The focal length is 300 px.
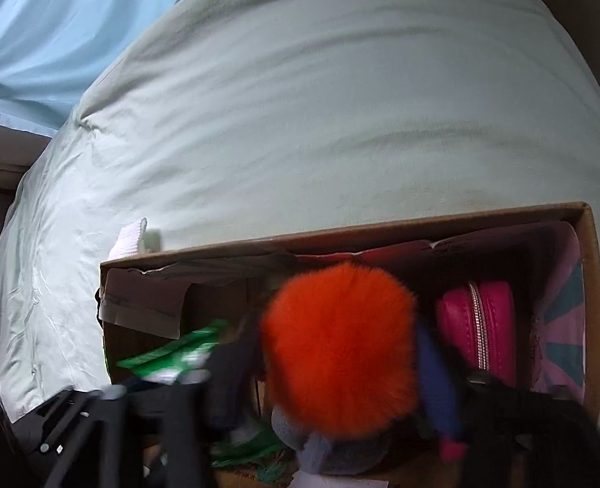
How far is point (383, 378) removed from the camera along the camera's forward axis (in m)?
0.090

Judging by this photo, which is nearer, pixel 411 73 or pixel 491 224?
pixel 491 224

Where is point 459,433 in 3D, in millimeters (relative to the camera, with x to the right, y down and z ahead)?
(39, 49, 56)

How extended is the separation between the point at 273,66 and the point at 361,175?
0.157 meters

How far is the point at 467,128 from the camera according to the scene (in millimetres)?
169

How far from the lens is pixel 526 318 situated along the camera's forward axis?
0.134 meters

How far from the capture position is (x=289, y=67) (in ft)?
0.818

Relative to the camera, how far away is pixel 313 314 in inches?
4.12

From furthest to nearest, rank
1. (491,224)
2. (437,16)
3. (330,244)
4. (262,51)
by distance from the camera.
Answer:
(262,51), (437,16), (330,244), (491,224)

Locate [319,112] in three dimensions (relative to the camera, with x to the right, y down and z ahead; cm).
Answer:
(1.4, -10.9, 22.9)

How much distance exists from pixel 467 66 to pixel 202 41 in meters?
0.338

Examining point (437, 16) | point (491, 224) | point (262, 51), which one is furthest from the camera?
point (262, 51)

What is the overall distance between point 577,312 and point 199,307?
272mm

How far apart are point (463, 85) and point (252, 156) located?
187mm

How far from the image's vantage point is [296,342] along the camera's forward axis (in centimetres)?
10.3

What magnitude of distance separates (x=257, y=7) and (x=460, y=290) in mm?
382

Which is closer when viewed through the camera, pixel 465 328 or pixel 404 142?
pixel 465 328

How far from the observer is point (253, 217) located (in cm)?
25.0

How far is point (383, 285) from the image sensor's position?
10.6cm

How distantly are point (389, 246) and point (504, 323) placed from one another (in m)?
0.063

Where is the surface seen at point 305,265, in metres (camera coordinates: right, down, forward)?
(0.003, 0.011, 0.146)

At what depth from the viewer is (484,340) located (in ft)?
0.332

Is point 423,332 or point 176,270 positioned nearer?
point 423,332
